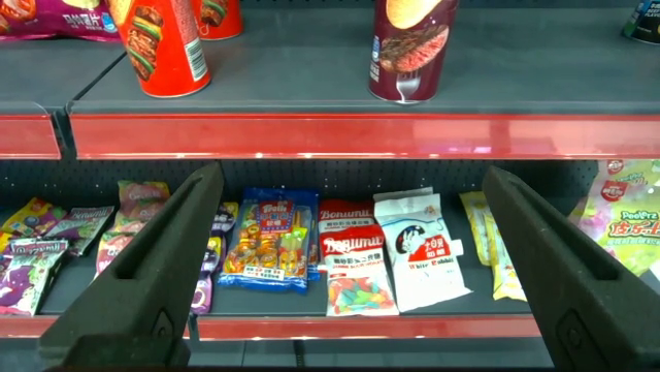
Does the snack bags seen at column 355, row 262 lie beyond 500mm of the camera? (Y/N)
Y
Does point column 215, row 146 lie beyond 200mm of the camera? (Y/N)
Y
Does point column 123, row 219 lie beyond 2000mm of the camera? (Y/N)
N
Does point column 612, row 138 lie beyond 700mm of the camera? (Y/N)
N
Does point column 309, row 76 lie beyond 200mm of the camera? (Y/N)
Y
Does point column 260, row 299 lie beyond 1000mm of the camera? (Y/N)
N
